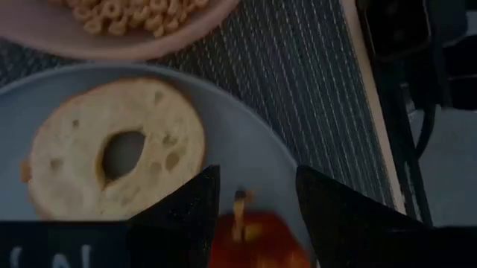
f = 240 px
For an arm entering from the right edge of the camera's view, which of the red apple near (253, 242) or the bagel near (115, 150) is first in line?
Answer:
The red apple
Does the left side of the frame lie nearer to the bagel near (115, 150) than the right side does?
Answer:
Yes
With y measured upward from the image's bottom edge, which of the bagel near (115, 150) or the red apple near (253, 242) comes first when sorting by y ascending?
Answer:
The red apple
